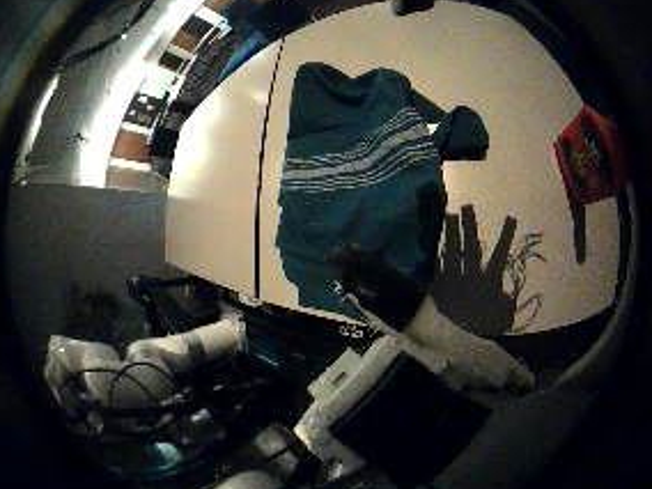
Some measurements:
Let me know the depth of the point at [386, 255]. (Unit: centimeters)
The point at [386, 255] lies at roughly 18.5 centimeters from the camera.
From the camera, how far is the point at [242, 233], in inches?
Along the camera's viewing axis, the point at [242, 233] is 14.4 inches out.
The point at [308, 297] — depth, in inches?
The distance between the lens and the point at [308, 297] is 10.7 inches.
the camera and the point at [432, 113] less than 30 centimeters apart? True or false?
True.
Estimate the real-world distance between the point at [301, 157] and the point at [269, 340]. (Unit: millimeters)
The 3D distance between the point at [301, 157] and the point at [269, 340] comes to 428 millimeters.
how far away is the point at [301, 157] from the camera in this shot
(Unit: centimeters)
The point at [301, 157] appears at a camera distance of 26.6 centimeters.
